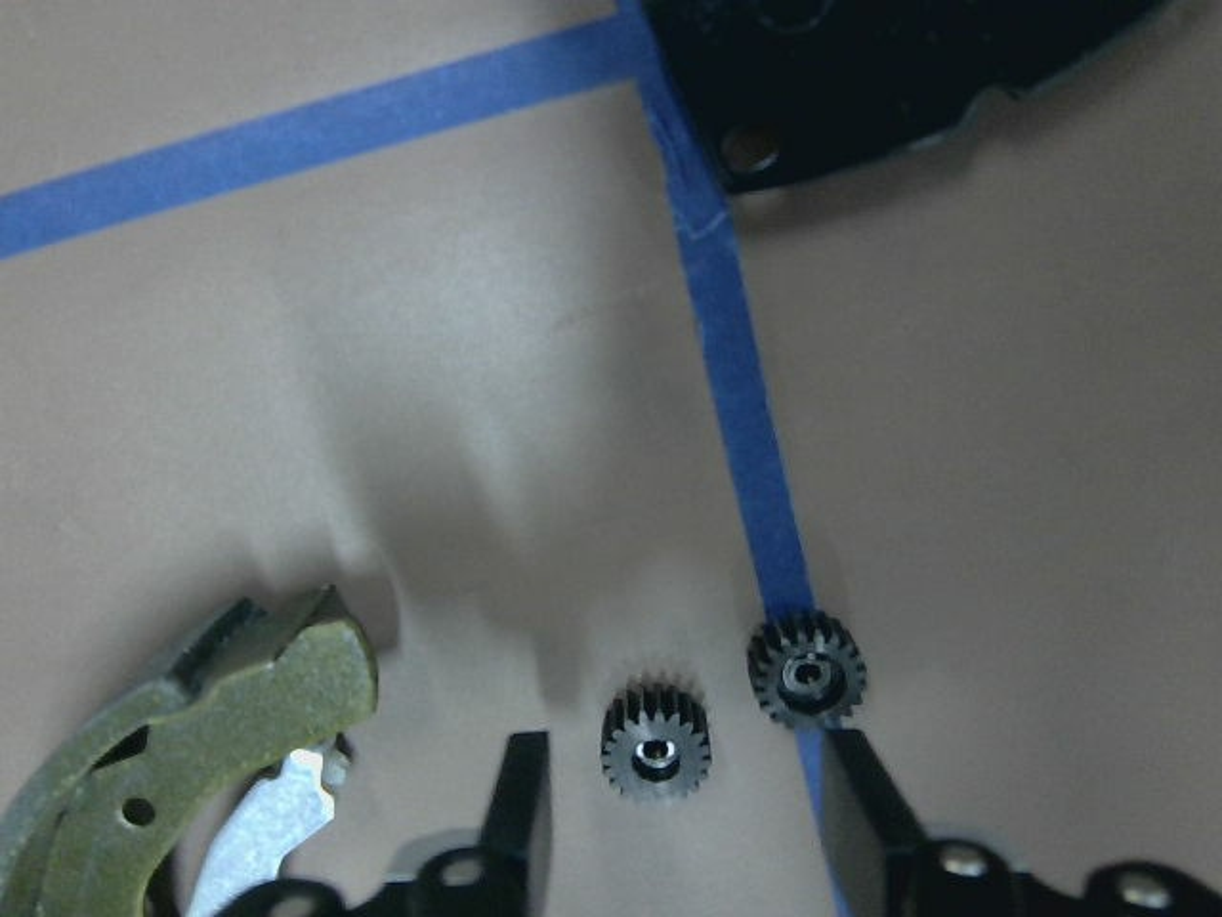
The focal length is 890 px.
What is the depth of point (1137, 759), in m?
0.19
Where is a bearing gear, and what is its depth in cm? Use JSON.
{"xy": [655, 726], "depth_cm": 17.3}
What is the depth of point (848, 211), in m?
0.16
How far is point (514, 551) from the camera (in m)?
0.17
